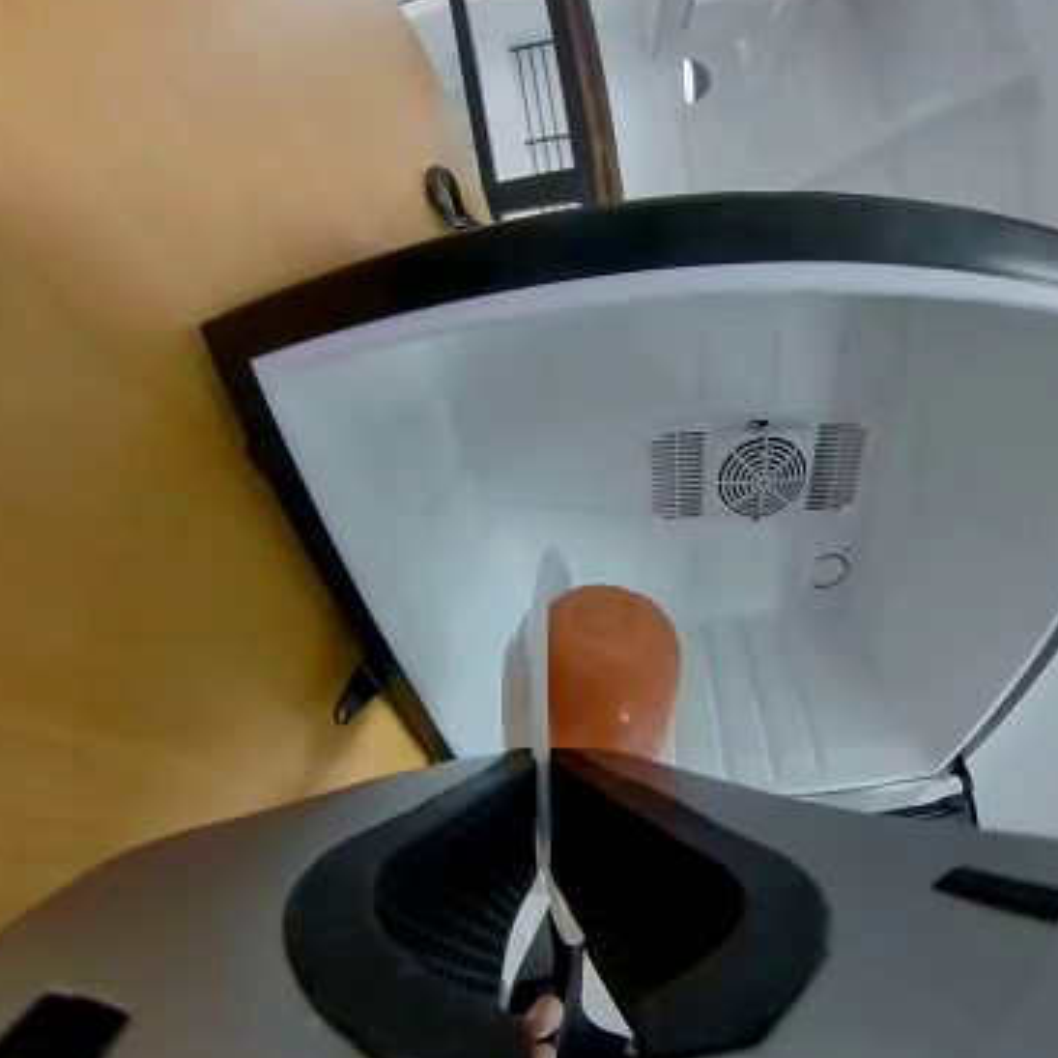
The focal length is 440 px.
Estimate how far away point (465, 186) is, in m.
0.52
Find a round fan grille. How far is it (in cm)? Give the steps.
Pixel: (760, 473)
Edges: (729, 509), (795, 443)
Size in pixels = √((795 − 729)² + (509 − 443)²) = 93 px
Actual size ≈ 8.3 cm
Depth = focal length × actual size ÷ size in pixels = 440 × 8.3 ÷ 93 = 39.3 cm
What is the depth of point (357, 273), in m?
0.13
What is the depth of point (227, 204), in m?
0.17
